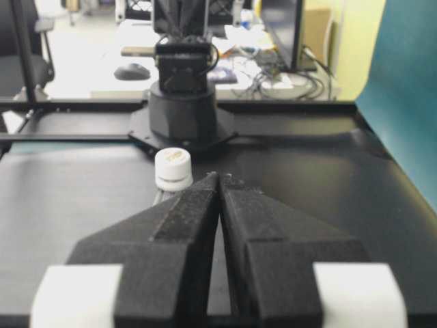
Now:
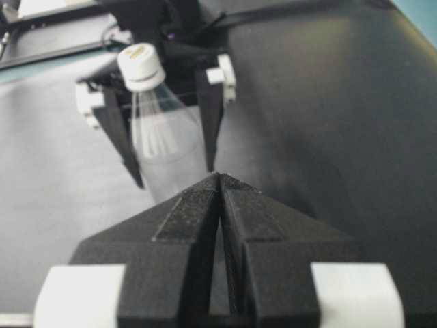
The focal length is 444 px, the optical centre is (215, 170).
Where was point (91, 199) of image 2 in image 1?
hidden
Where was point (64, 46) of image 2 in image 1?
[84, 132]
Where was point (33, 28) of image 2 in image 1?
[58, 111]
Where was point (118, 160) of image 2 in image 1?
hidden
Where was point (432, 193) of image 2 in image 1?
out of view
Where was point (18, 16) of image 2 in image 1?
[47, 98]
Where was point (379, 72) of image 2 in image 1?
[374, 211]
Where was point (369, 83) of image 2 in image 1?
[364, 220]
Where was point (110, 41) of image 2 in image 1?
[129, 136]
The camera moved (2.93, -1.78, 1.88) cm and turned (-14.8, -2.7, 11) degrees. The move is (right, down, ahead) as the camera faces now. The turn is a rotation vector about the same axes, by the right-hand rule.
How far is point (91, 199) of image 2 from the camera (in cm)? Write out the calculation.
Match in image 1: hidden, so can't triangulate
Depth ≈ 52.1 cm
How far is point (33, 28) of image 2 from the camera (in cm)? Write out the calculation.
Match in image 1: (58, 111)
Lens distortion: small
Corrected for the turn = (58, 111) rotated by (14.8, 2.7, -11) degrees = (52, 22)
Shift in x = 52 - 33 = 19 px
Pixels from centre = 52 - 215 = -163 px
Depth = (focal length × move right - pixels from centre × move ahead) / shift = (444 × 2.93 - (-163) × 1.88) / 19 = (1300.92 - (-306.44)) / 19 = 1607.36 / 19 = 84.6 cm
